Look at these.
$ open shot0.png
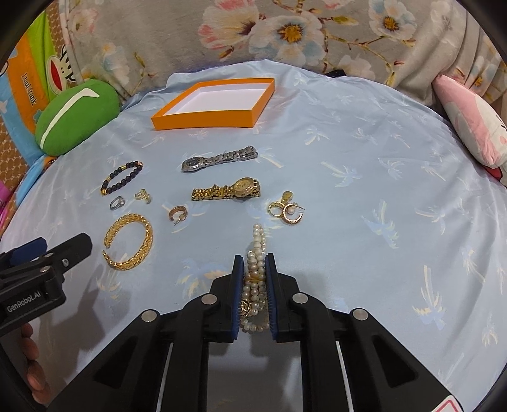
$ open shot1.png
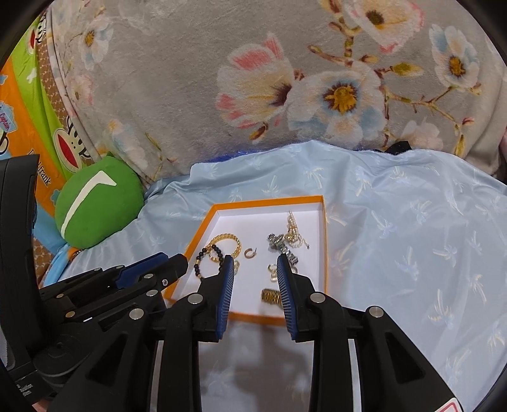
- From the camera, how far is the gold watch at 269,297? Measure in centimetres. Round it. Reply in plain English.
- It's about 22 centimetres away.
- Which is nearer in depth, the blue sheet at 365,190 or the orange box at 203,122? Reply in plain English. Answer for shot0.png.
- Pretty sure it's the blue sheet.
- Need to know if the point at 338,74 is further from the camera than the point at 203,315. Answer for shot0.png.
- yep
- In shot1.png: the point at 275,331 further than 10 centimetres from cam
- yep
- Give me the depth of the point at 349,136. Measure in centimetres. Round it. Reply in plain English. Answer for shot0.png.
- About 26 centimetres from the camera.
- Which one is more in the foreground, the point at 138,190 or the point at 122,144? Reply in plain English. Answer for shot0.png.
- the point at 138,190
